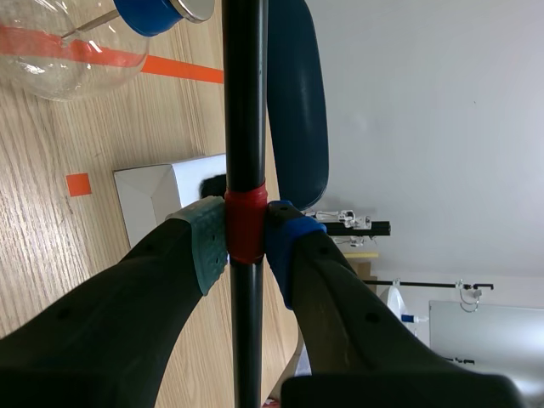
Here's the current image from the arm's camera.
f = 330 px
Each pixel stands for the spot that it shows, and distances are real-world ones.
<question>I want to know how far the point at x=213, y=298 is from the point at x=400, y=140. No need to be exact.</question>
<answer>My estimate is 1.4 meters.</answer>
<question>For this image, determine the depth of the point at x=213, y=298. No need to be exact.</question>
<answer>About 0.5 meters.</answer>
<question>How much distance separates the camera from the point at x=400, y=140? No need to be exact.</question>
<answer>Looks like 1.6 meters.</answer>
<question>depth of the point at x=433, y=181
No need to be exact.</question>
<answer>The camera is 1.7 meters from the point at x=433, y=181.</answer>
<question>For this image, determine the depth of the point at x=386, y=263. No need to be exact.</question>
<answer>It's roughly 2.5 meters from the lens.</answer>
<question>Is the camera closer to the point at x=40, y=263 than to the point at x=370, y=181? True or false?</question>
<answer>True.</answer>
